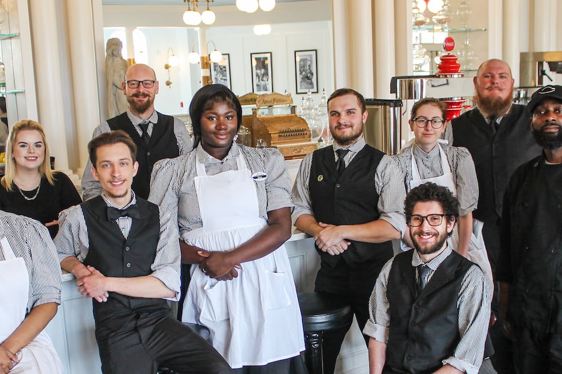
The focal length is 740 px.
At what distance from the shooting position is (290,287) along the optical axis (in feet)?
8.86

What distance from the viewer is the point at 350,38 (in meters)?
6.06

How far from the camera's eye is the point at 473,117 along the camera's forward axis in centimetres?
375

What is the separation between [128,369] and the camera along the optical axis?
242cm

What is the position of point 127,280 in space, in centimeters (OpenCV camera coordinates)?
(-51, 31, 242)

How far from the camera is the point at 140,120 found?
11.3ft

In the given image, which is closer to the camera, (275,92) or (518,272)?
(518,272)

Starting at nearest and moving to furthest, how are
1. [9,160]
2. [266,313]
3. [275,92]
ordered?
1. [266,313]
2. [9,160]
3. [275,92]

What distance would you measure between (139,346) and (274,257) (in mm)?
597

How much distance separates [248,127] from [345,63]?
3.65ft

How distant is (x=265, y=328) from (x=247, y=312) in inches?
3.7

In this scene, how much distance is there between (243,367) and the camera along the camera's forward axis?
267 cm

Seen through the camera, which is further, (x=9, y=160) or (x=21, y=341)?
(x=9, y=160)

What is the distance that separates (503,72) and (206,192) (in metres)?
1.74

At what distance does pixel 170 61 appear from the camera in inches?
219

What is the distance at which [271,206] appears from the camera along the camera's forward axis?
277 centimetres

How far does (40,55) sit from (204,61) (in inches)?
57.2

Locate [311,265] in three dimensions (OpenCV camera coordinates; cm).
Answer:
(14, 36, 340)

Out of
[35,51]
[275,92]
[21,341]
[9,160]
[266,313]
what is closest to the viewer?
[21,341]

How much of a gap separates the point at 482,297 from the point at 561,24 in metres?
6.58

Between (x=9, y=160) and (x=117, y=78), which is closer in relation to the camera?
(x=9, y=160)

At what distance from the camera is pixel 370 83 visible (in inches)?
237

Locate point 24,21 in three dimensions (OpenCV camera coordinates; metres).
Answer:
(-1.57, -1.01, 4.54)
